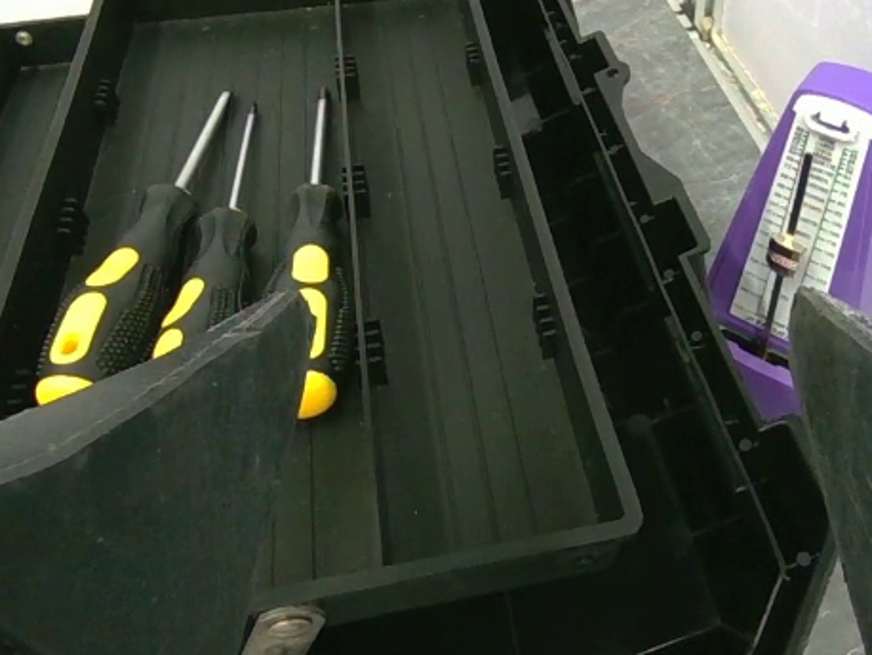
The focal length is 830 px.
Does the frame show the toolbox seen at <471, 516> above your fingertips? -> no
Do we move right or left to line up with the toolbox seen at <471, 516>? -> left
